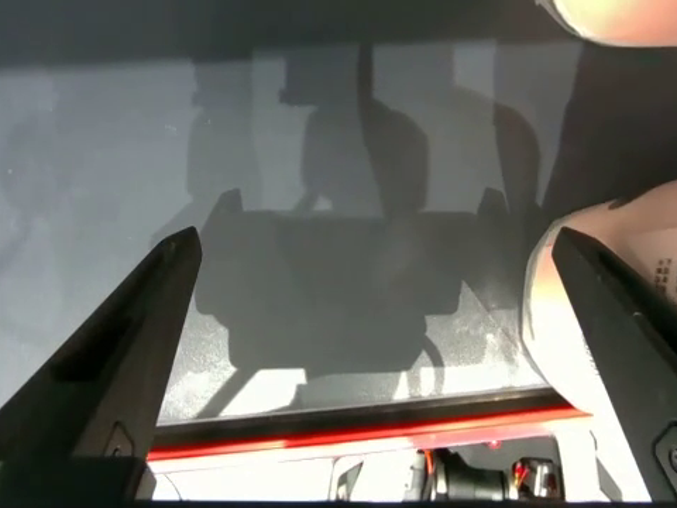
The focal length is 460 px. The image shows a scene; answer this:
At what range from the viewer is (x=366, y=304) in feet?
0.556

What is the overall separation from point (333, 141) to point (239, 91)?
0.039 meters

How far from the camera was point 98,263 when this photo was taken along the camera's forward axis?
16.6 centimetres

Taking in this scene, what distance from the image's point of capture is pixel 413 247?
0.172m

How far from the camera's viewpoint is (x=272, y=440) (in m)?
0.163

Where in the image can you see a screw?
(676,455)

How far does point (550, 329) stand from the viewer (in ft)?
0.495

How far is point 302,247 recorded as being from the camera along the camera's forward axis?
0.557 ft

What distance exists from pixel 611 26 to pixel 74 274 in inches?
8.39

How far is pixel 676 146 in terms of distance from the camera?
0.584 ft

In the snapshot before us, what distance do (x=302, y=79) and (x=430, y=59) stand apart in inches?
1.91

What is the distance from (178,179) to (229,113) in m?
0.030

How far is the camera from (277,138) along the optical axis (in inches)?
6.73

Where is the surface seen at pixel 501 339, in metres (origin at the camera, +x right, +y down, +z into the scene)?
(0.060, 0.032, 0.170)

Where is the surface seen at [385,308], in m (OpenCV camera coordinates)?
(0.018, 0.020, 0.170)
